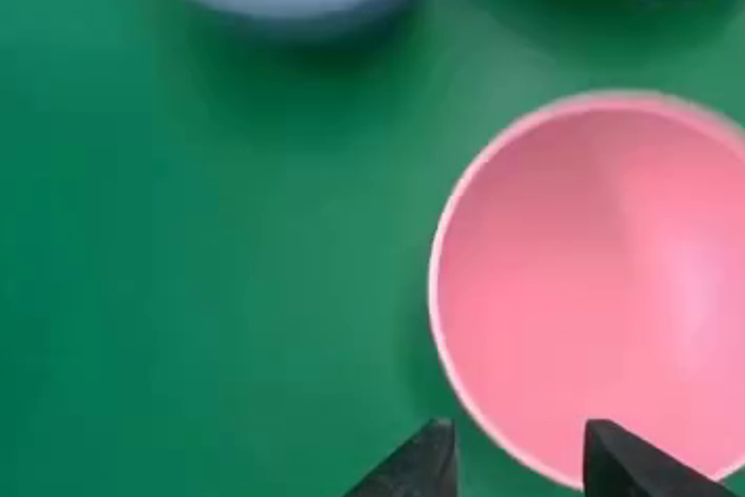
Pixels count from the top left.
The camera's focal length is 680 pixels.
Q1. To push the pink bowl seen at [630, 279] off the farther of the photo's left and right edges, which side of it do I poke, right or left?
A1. Right

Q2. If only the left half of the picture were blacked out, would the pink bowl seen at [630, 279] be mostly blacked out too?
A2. No

